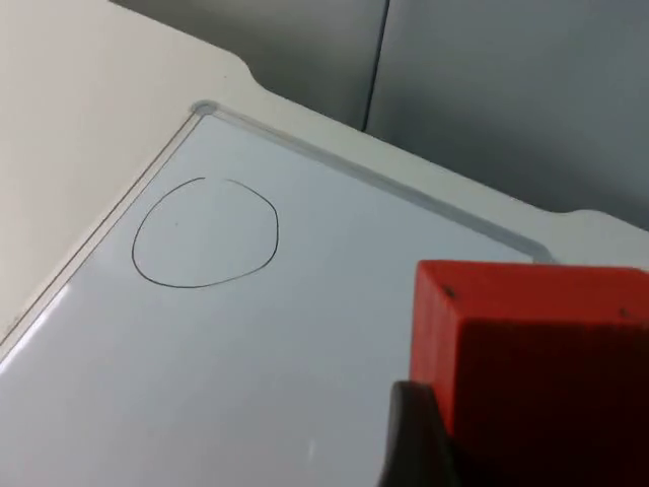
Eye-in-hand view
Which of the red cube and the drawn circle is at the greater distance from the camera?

the drawn circle

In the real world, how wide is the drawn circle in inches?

5.1 inches

